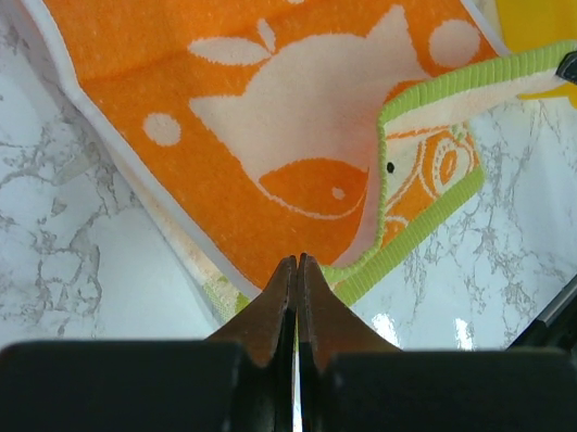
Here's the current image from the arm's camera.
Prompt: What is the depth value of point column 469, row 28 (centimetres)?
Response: 26.6

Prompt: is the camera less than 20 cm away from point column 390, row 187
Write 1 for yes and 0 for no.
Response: 0

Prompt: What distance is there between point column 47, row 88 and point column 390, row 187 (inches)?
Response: 8.4

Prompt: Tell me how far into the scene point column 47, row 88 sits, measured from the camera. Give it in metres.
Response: 0.193

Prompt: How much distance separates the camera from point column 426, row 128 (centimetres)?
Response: 23.9

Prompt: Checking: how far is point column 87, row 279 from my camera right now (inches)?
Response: 8.2

